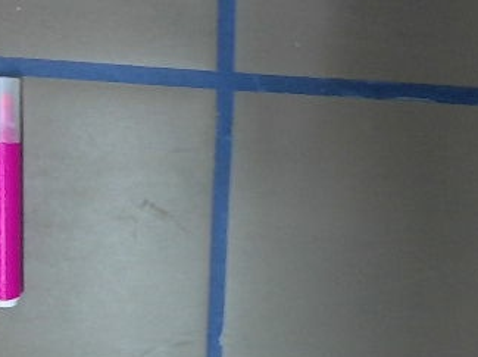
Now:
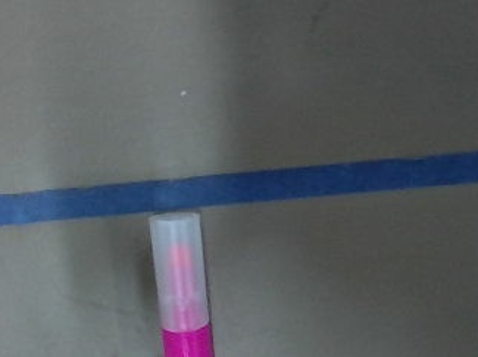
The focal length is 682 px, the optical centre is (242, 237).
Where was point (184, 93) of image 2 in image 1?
[19, 8]
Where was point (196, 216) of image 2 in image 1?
[18, 79]
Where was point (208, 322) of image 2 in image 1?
[19, 142]
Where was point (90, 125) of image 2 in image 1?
out of view
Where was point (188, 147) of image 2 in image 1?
[19, 40]
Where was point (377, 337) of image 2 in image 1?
[118, 168]
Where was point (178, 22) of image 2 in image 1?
out of view
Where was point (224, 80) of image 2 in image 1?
[43, 4]
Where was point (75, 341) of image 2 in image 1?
out of view
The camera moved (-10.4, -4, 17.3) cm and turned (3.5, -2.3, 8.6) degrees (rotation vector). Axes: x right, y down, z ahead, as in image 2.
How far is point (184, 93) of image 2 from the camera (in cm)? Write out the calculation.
Match in image 1: (19, 8)
Lens distortion: small
Corrected for the turn = (19, 8) rotated by (-3.5, 2.3, -8.6) degrees = (25, 89)
Shift in x = 25 - 184 = -159 px
Pixels from centre = 25 - 242 = -217 px
Depth = (focal length * move right - pixels from centre * move ahead) / shift = (682 * (-10.4) - (-217) * 17.3) / (-159) = (-7092.8 - (-3754.1)) / (-159) = -3338.7 / (-159) = 21.0 cm
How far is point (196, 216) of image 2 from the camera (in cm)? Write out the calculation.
Match in image 1: (18, 79)
Lens distortion: small
Corrected for the turn = (18, 79) rotated by (-3.5, 2.3, -8.6) degrees = (33, 156)
Shift in x = 33 - 196 = -163 px
Pixels from centre = 33 - 242 = -209 px
Depth = (focal length * move right - pixels from centre * move ahead) / shift = (682 * (-10.4) - (-209) * 17.3) / (-163) = (-7092.8 - (-3615.7)) / (-163) = -3477.1 / (-163) = 21.3 cm
